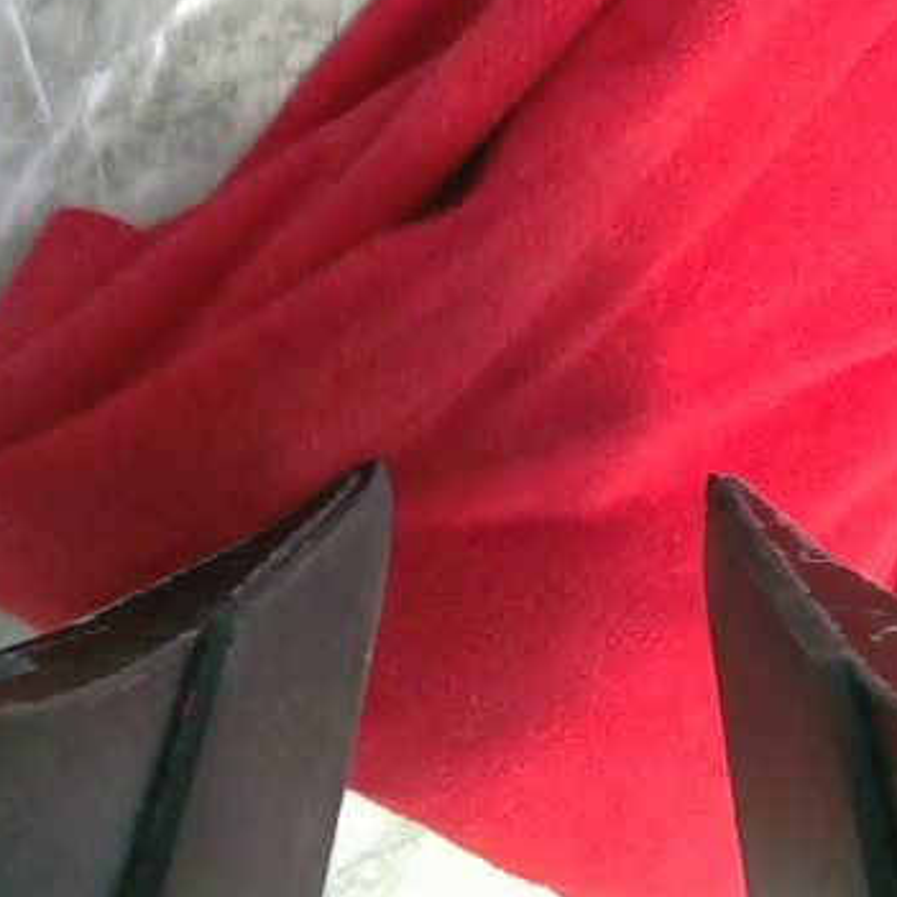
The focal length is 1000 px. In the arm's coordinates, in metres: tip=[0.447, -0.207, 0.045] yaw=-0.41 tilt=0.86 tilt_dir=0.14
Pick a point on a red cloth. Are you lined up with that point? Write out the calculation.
Red cloth: at (734, 21)
Going straight down, the gripper lands at: (468, 448)
Error right in the picture ≈ 0.037 m
Error up in the picture ≈ 0.064 m
Picture right, in the arm's axes = (cos(yaw), sin(yaw)) = (cos(-0.41), sin(-0.41)) = (0.917, -0.399)
Picture up, in the arm's axes = (-sin(yaw), cos(yaw)) = (0.399, 0.917)
Move = error right × picture right + error up × picture up = 0.037 × (0.917, -0.399) + 0.064 × (0.399, 0.917) = (0.059, 0.044) m
New position = tip + move = (0.447, -0.207) + (0.059, 0.044) = (0.506, -0.163) m
Distance to move = √(0.059² + 0.044²) = 0.074 m
Lined up (within 0.02 m)? 0.074 ≥ 0.02, so no
